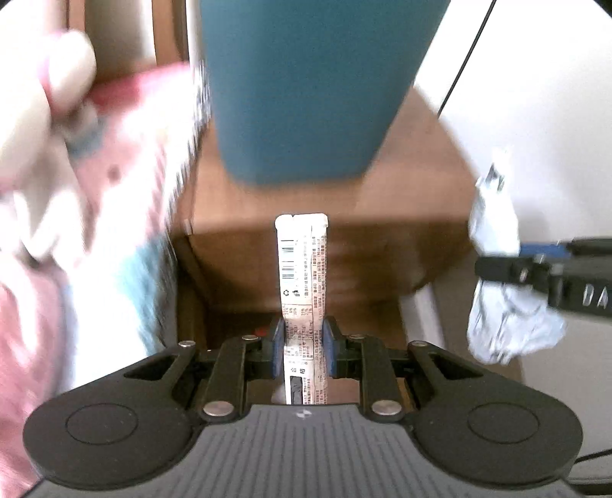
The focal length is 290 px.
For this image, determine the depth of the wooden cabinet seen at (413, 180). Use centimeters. Approx. 39.1 cm.
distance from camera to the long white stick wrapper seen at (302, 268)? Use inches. Approx. 5.2 in.
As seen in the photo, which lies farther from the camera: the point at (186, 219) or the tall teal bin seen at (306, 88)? The point at (186, 219).
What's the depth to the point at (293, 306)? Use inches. Approx. 5.3 in.
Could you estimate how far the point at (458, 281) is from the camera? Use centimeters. Approx. 59.5 cm.
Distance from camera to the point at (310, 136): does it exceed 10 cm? Yes.
